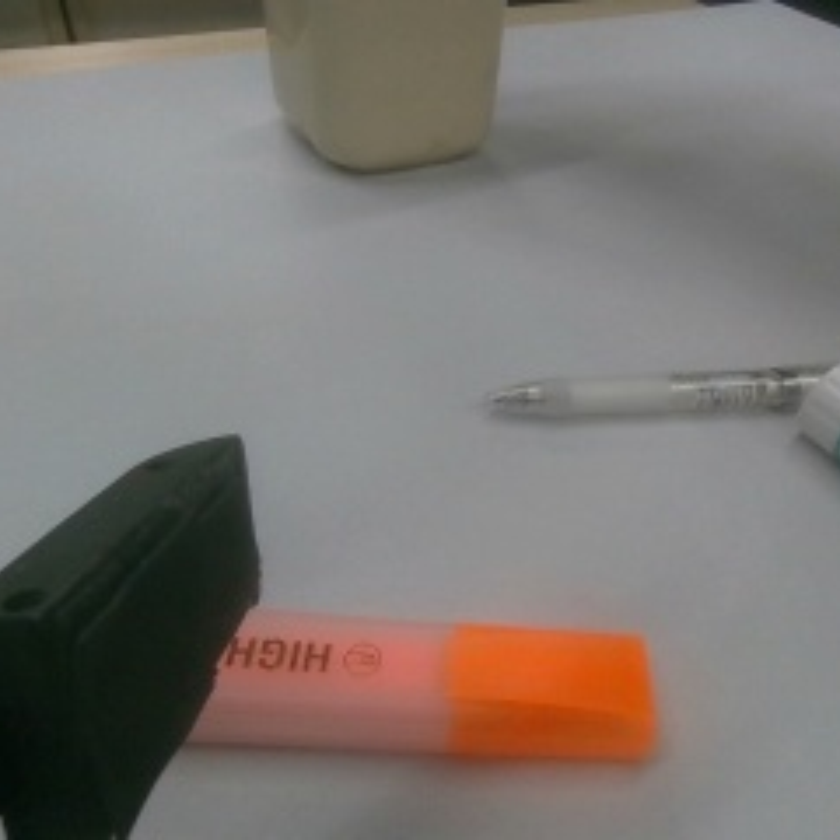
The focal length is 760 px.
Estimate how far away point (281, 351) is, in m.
0.231
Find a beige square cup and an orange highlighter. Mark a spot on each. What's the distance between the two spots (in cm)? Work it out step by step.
Beige square cup: at (383, 61), depth ≈ 28.9 cm
Orange highlighter: at (341, 684), depth ≈ 14.3 cm
Offset across the image ≈ 18.8 cm
Depth offset = 28.9 − 14.3 = 14.6 cm
Distance = √(offset across the image² + depth offset²) = √(18.8² + 14.6²) = 23.8 cm
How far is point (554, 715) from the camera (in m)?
0.144
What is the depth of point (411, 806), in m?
0.141
